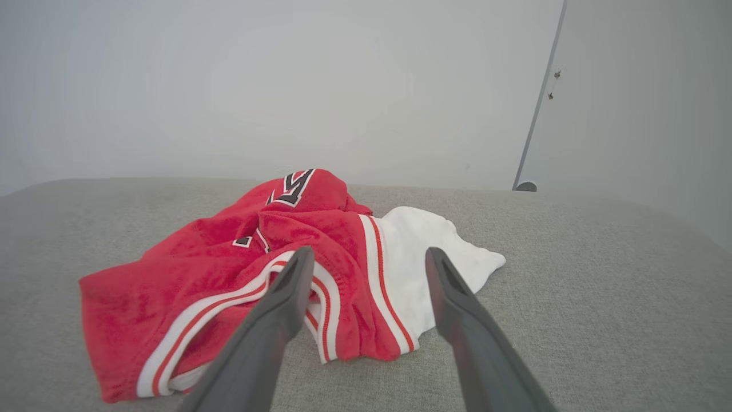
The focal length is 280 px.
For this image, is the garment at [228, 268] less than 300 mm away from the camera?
Yes.
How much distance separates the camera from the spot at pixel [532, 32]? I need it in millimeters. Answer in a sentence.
The depth of the spot at pixel [532, 32] is 420 mm.
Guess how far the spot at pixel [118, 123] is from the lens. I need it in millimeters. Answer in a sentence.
Measured from the camera, the spot at pixel [118, 123] is 556 mm away.
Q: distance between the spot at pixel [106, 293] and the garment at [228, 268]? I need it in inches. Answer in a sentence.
The straight-line distance between the spot at pixel [106, 293] and the garment at [228, 268] is 2.7 in.
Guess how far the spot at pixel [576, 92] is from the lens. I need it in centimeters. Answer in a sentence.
The estimated depth of the spot at pixel [576, 92] from the camera is 48.5 cm.
